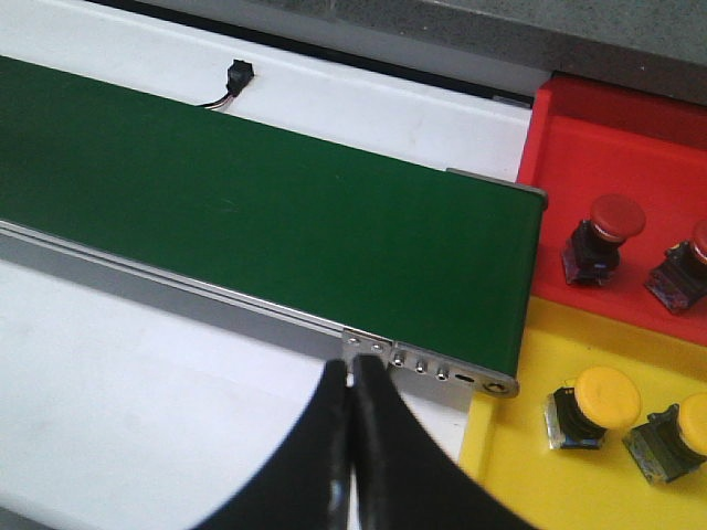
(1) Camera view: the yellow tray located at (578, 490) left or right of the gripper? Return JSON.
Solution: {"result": "right"}
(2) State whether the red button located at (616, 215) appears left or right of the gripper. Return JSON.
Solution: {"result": "right"}
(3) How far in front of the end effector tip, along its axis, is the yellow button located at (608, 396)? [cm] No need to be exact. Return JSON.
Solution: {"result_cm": 17}
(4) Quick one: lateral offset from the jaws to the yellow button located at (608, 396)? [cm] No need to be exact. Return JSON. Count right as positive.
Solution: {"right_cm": 14}
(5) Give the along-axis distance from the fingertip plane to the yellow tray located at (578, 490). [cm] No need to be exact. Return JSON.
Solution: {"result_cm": 18}
